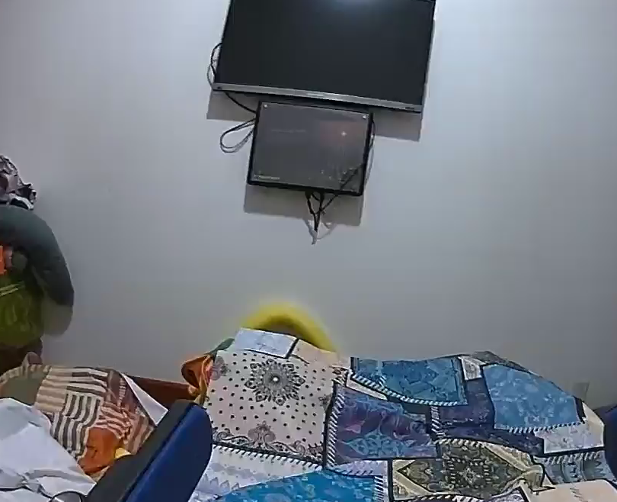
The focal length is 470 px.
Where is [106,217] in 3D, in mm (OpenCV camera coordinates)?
(-779, -130, 1673)

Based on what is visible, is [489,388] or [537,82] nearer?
[489,388]

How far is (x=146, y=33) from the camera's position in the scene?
63.09 inches

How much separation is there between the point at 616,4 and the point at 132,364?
251.1cm

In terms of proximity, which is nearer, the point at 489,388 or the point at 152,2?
the point at 489,388

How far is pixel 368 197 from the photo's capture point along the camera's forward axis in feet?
5.367

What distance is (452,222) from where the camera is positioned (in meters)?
1.633

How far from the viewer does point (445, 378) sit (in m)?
0.986

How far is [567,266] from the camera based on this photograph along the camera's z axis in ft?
5.358

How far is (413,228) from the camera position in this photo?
1642 millimetres

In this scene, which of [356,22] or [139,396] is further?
[356,22]

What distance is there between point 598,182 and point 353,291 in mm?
1070

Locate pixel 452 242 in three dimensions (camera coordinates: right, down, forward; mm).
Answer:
(517, -31, 1641)

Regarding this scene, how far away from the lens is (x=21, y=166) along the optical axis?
1.661m

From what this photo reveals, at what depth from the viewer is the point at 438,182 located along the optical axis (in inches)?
63.74

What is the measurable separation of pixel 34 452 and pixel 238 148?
119.2cm

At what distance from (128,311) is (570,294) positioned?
1.734m

